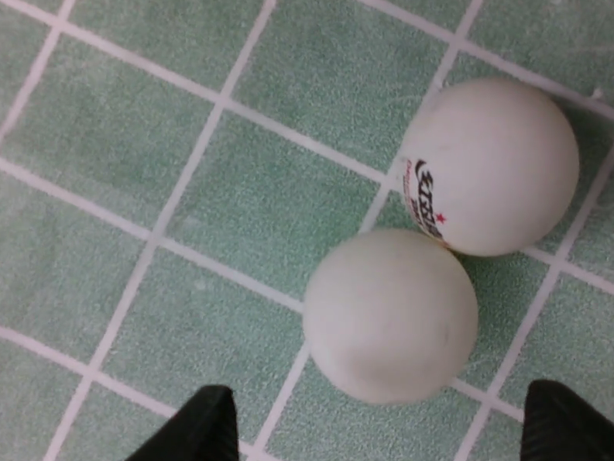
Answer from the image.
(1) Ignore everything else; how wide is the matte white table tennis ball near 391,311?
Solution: Around 0.040 meters
